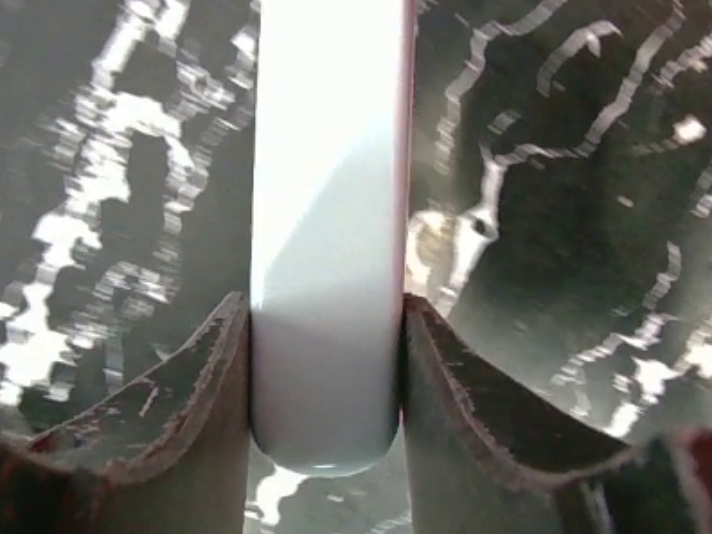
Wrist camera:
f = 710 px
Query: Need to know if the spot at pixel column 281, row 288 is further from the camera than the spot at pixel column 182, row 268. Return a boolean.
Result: false
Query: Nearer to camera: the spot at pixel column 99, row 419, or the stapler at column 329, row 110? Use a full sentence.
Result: The nearer to the camera, of the spot at pixel column 99, row 419 and the stapler at column 329, row 110, is the spot at pixel column 99, row 419.
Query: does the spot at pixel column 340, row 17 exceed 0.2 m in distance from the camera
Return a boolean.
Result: false
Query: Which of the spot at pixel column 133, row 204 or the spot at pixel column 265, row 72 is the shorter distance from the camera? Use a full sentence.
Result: Between the spot at pixel column 133, row 204 and the spot at pixel column 265, row 72, the one that comes first in depth is the spot at pixel column 265, row 72.
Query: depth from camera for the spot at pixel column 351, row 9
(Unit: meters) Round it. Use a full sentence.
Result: The depth of the spot at pixel column 351, row 9 is 0.12 m.
